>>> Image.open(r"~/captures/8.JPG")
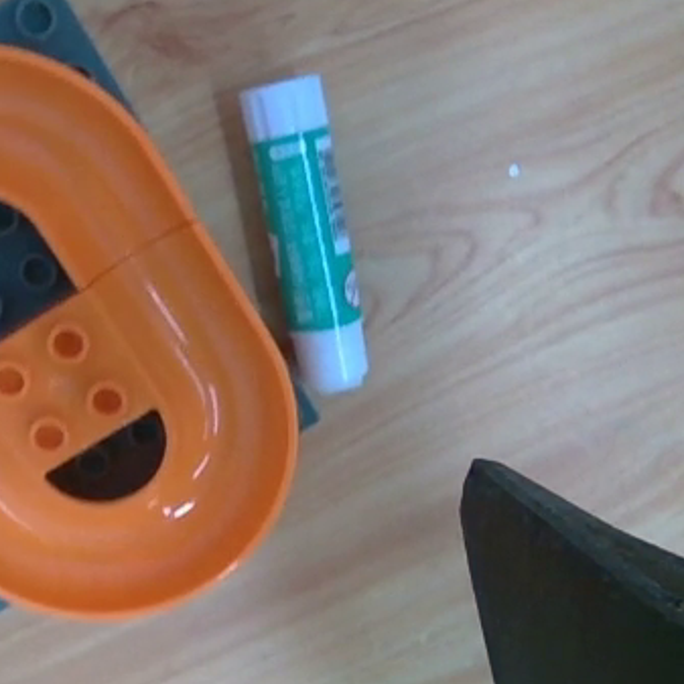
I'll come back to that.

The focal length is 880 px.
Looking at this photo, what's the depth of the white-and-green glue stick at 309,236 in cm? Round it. 21
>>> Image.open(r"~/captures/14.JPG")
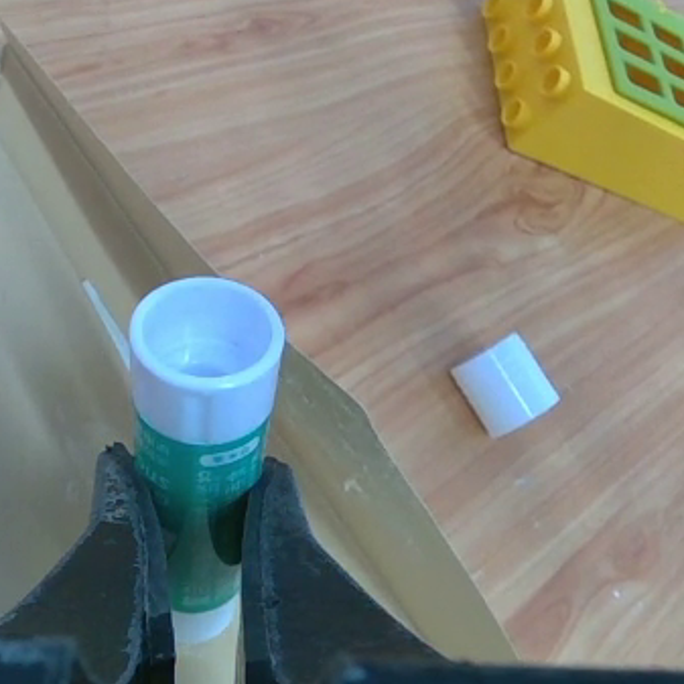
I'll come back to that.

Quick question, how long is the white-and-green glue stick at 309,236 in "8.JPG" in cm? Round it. 8
